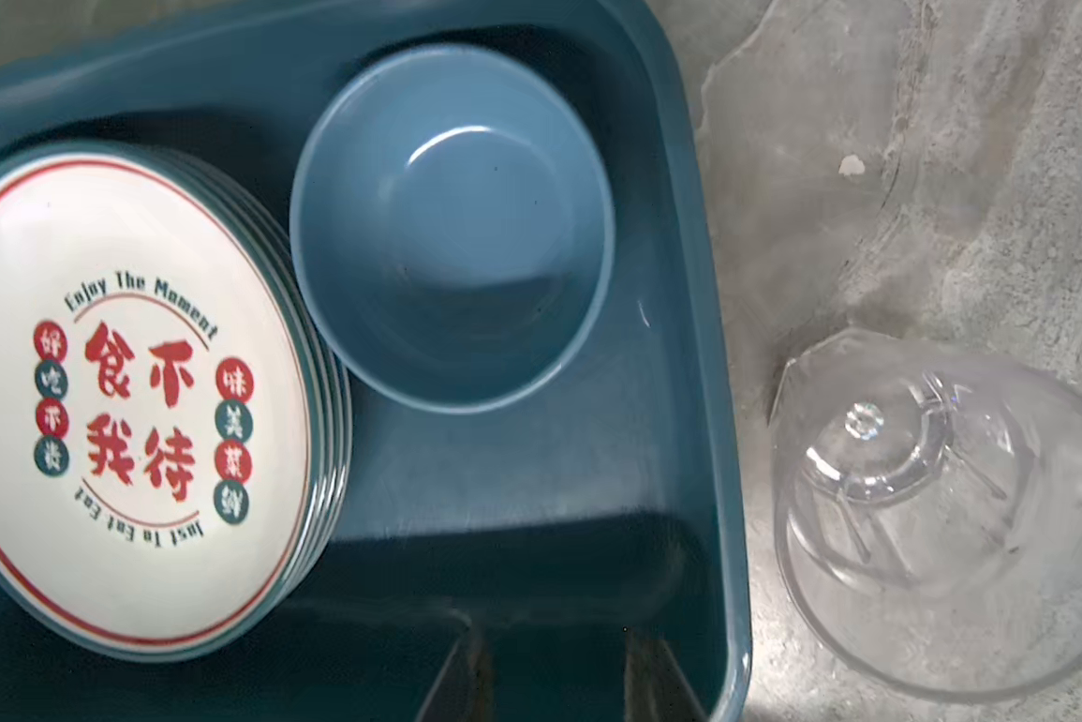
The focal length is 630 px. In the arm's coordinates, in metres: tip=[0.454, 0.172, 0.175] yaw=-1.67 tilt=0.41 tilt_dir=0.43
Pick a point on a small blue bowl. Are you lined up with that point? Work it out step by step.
Small blue bowl: pixel (450, 221)
Spot straight below the gripper: (637, 394)
Error right in the image ~ -0.075 m
Error up in the image ~ 0.064 m
Image right, in the arm's axes = (cos(yaw), sin(yaw)) = (cos(-1.67), sin(-1.67)) = (-0.099, -0.995)
Image up, in the arm's axes = (-sin(yaw), cos(yaw)) = (0.995, -0.099)
Move = error right * image right + error up * image up = -0.075 * (-0.099, -0.995) + 0.064 * (0.995, -0.099) = (0.071, 0.068) m
Goal = tip + move = (0.454, 0.172) + (0.071, 0.068) = (0.525, 0.240) m
Distance to move = sqrt(0.071**2 + 0.068**2) = 0.098 m
Lined up (within 0.02 m)? 0.098 >= 0.02, so no
